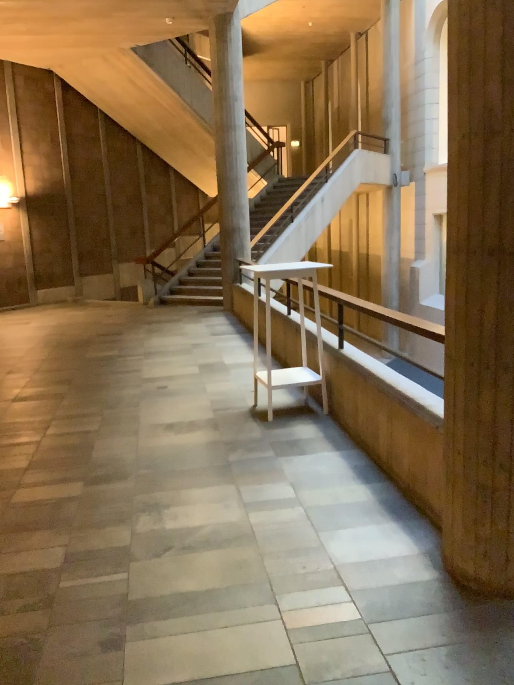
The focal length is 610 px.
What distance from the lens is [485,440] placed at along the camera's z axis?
237 cm

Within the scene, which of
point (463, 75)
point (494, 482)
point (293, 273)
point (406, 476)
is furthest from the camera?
point (293, 273)

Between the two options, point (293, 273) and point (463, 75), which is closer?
point (463, 75)

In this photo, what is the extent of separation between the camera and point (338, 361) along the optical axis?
4.63 metres

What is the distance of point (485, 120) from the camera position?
2145mm

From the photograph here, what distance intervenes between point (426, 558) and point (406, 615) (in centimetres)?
43

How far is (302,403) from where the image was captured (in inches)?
191

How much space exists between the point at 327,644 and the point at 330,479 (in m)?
1.40

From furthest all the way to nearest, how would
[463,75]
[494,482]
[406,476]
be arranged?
1. [406,476]
2. [494,482]
3. [463,75]

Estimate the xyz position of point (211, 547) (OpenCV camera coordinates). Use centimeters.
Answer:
(-22, 97, 289)

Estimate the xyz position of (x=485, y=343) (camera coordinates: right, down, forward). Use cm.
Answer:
(86, 1, 229)

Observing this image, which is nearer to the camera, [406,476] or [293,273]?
[406,476]

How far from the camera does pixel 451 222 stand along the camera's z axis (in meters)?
2.31

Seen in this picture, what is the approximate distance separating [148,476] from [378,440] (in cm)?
144

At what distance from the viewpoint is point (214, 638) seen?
2.28m

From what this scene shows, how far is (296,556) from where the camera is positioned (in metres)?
2.79

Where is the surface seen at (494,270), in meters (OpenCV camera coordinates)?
(0.87, -0.27, 2.23)

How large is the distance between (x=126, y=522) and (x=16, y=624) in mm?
833

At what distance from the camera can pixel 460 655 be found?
2.15m

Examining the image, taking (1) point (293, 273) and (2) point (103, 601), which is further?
(1) point (293, 273)

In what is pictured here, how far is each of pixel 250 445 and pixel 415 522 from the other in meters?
1.40

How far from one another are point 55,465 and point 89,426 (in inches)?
29.6

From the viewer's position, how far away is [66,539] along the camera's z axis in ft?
9.88
